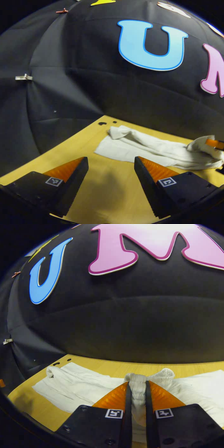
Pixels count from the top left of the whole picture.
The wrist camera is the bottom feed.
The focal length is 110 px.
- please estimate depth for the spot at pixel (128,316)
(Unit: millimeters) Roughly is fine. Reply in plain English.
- The distance from the camera to the spot at pixel (128,316) is 326 mm.
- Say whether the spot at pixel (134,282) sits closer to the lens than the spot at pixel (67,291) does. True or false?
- true
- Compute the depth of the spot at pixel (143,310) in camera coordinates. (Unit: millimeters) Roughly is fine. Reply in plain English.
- The spot at pixel (143,310) lies at roughly 294 mm from the camera.
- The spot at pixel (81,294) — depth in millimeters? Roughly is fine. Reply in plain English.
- In this image, the depth of the spot at pixel (81,294) is roughly 364 mm.
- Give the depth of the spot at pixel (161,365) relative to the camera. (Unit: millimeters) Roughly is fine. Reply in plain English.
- From the lens, the spot at pixel (161,365) is about 407 mm away.
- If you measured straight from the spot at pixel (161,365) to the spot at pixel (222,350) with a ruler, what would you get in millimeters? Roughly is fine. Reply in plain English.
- The distance separating the spot at pixel (161,365) and the spot at pixel (222,350) is roughly 296 mm.
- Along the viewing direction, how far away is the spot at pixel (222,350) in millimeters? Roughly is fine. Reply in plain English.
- The camera is separated from the spot at pixel (222,350) by 220 mm.
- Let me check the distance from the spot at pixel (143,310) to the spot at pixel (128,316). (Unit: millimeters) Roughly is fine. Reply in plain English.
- The actual distance between the spot at pixel (143,310) and the spot at pixel (128,316) is close to 54 mm.
